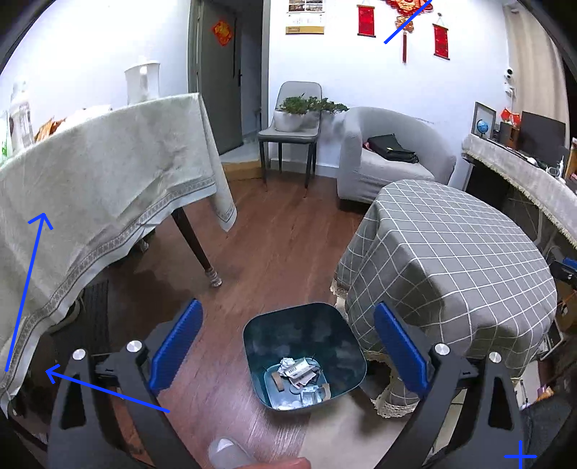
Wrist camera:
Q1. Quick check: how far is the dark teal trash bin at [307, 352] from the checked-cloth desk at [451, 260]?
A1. 52.1 cm

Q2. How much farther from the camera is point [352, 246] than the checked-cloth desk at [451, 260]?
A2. 22.7 cm

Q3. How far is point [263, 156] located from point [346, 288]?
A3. 123.4 cm

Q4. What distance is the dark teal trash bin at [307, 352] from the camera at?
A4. 62.6 cm

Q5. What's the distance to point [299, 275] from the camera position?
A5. 94.3 cm

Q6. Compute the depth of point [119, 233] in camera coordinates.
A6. 34.2 cm

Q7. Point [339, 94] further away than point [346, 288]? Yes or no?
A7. yes

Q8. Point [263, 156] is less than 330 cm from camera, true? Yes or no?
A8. yes

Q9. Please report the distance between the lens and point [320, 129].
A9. 154.0 cm

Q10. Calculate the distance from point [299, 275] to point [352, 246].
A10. 48.8 cm

